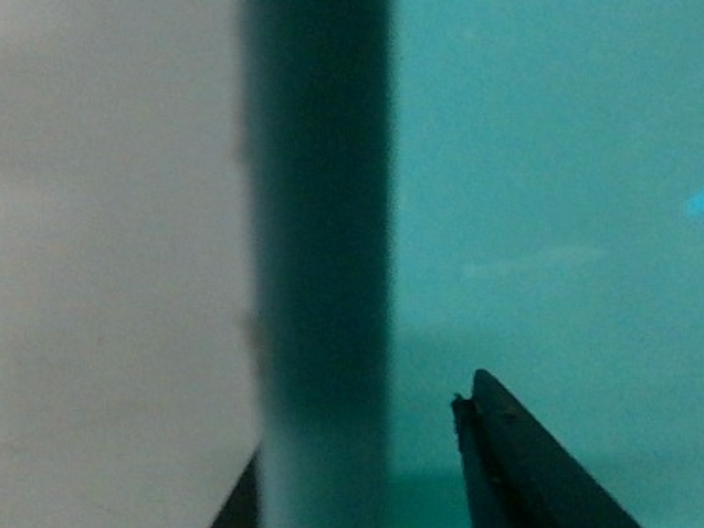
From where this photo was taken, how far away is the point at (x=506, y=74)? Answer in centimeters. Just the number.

12.5

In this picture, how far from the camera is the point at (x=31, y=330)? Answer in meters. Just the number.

0.138

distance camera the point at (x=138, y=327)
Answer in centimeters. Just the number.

13.9

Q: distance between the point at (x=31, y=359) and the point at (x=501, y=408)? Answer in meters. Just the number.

0.090

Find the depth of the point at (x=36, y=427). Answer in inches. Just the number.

5.6

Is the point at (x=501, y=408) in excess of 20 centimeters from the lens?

no

